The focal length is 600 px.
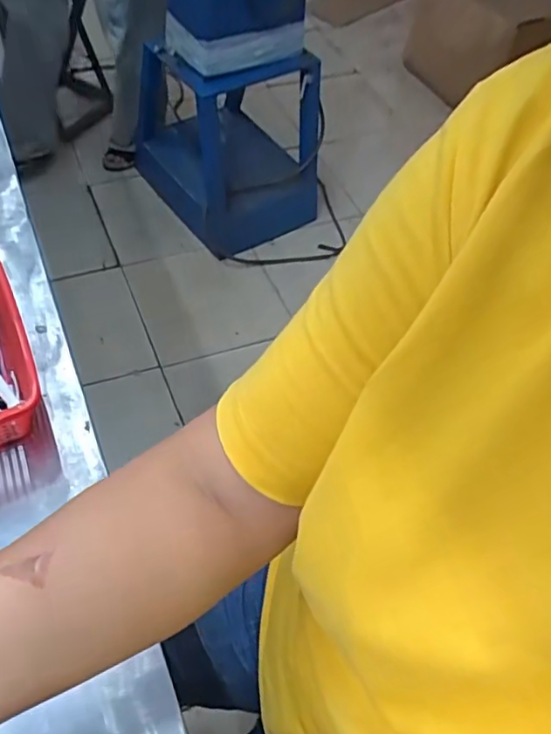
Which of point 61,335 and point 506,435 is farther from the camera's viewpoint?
point 61,335

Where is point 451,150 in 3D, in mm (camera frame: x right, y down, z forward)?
(62, -76, 229)

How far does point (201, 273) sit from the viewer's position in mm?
1761

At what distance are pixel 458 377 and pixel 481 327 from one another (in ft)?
0.058

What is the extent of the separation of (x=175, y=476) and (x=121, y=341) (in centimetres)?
133.2

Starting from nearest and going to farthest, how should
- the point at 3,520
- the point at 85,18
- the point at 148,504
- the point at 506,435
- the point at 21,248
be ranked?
the point at 506,435 < the point at 148,504 < the point at 3,520 < the point at 21,248 < the point at 85,18

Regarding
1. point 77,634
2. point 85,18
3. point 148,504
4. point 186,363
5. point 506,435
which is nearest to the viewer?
point 506,435

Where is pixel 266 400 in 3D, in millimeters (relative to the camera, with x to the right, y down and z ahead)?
(-4, 15, 266)

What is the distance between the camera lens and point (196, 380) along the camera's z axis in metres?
1.567

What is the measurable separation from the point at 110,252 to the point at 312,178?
64.5 cm

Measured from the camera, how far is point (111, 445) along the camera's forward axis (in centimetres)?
134.5

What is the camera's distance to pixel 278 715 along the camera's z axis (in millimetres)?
372

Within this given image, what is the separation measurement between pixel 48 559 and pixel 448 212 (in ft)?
0.678

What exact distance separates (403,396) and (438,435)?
0.018m

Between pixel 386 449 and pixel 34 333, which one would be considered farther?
pixel 34 333

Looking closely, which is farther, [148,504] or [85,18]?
[85,18]

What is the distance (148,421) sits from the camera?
57.11 inches

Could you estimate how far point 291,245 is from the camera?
1905 mm

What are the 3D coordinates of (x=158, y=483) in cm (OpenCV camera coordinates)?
(-5.8, 5.8, 28.7)

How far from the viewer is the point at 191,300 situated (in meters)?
1.690

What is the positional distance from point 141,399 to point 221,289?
0.425 meters

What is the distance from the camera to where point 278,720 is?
373mm

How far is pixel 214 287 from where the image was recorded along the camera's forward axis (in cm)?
173.4
